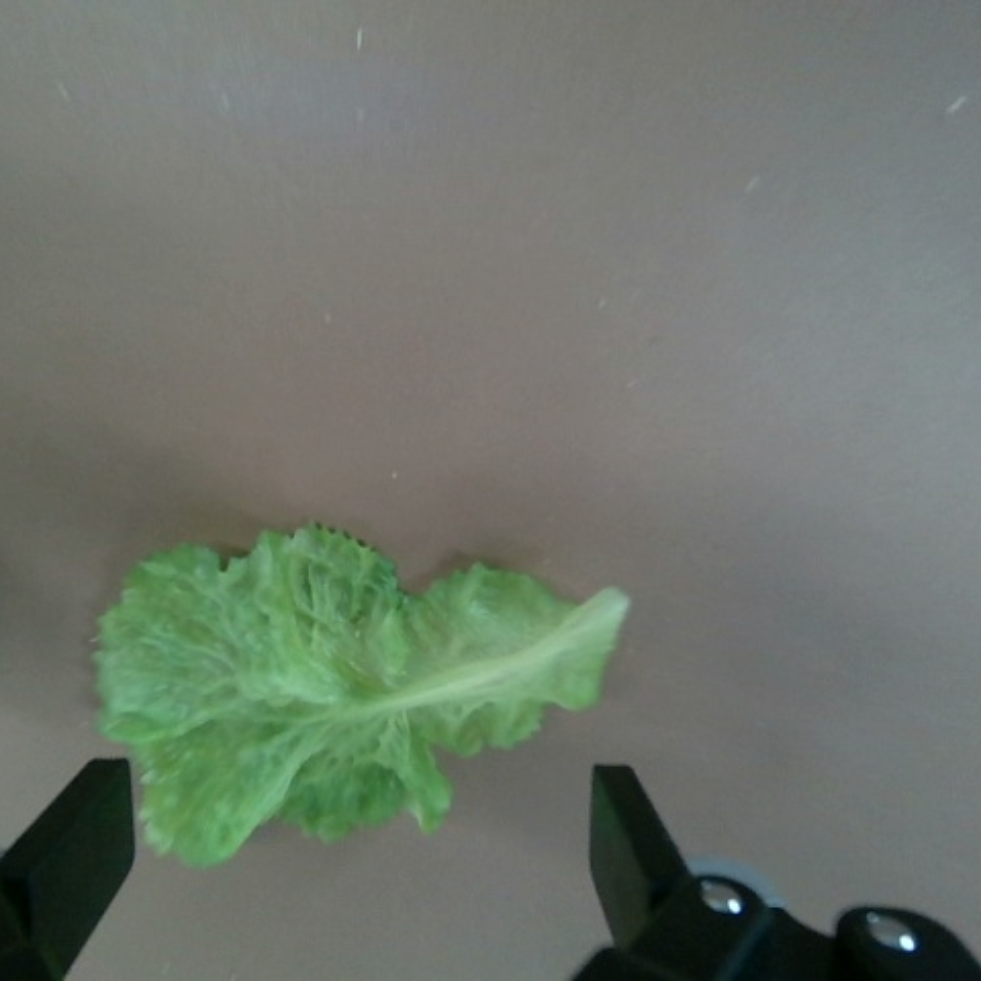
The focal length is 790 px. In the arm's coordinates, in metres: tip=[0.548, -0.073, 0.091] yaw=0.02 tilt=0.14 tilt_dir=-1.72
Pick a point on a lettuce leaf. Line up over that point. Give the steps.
Lettuce leaf: at (336, 693)
Spot straight below the gripper: (388, 617)
Error right in the picture ≈ -0.016 m
Error up in the picture ≈ -0.023 m
Picture right, in the arm's axes = (cos(yaw), sin(yaw)) = (cos(0.02), sin(0.02)) = (1.000, 0.020)
Picture up, in the arm's axes = (-sin(yaw), cos(yaw)) = (-0.020, 1.000)
Move = error right × picture right + error up × picture up = -0.016 × (1.000, 0.020) + (-0.023) × (-0.020, 1.000) = (-0.016, -0.023) m
New position = tip + move = (0.548, -0.073) + (-0.016, -0.023) = (0.532, -0.096) m
Distance to move = √((-0.016)² + (-0.023)²) = 0.028 m
Lined up to begin with (within 0.02 m)? 0.028 ≥ 0.02, so no
